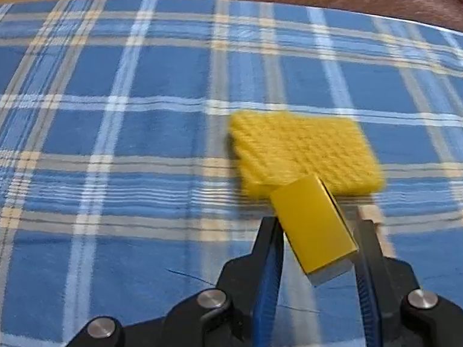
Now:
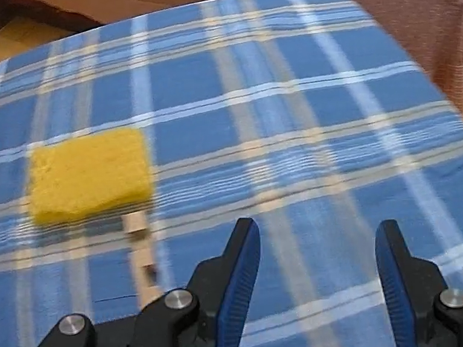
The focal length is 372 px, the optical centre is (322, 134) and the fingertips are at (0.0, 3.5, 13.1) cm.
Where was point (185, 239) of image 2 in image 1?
[407, 238]
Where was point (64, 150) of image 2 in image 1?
[272, 121]
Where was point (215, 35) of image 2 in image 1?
[396, 53]
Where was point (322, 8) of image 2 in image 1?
out of view
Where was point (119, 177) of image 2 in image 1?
[347, 166]
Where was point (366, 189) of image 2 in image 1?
out of view
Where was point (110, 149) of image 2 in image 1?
[331, 135]
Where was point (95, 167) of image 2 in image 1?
[318, 149]
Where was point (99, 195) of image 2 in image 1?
[333, 180]
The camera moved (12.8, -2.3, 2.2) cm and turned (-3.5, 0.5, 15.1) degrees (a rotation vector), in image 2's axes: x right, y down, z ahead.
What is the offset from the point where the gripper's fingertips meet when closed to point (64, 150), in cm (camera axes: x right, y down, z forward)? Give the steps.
In image 1: (272, 121)
Lens distortion: too large to triangulate
Depth ≈ 18.8 cm
Right of the camera ≈ -15.8 cm
Down from the camera ≈ 1.0 cm
Offset = (right, down, depth) - fingertips = (-15.8, 1.0, 18.8) - (0.0, 3.5, 13.1) = (-15.8, -2.5, 5.7) cm
If I closed now, would that point be between the fingertips? no
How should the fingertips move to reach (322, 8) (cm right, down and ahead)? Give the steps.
In image 1: out of view, so can't triangulate
Depth ≈ 33.9 cm
Right of the camera ≈ 0.0 cm
Down from the camera ≈ -11.9 cm
Offset = (right, down, depth) - fingertips = (0.0, -11.9, 33.9) - (0.0, 3.5, 13.1) = (0.0, -15.4, 20.8) cm
If I closed now, would that point be between the fingertips? no
